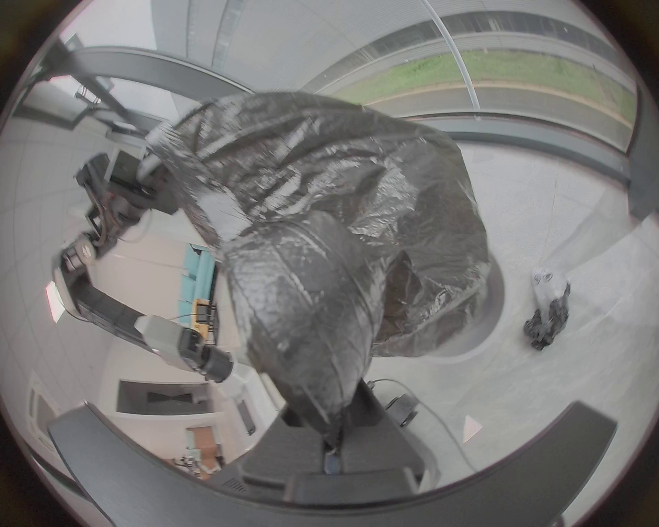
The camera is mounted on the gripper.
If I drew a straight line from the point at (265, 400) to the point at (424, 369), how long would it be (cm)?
42.7 cm

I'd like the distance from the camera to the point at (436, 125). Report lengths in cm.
45.5 cm

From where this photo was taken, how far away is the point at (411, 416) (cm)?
36.6 cm

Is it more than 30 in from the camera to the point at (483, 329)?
No

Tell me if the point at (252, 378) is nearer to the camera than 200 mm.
No

